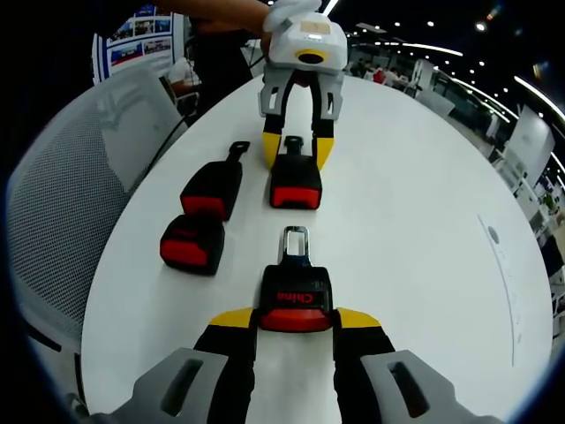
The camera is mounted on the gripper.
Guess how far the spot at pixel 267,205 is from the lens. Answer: 198 mm
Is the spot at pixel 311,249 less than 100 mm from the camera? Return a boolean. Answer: false
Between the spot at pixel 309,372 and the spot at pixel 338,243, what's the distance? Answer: 119 mm
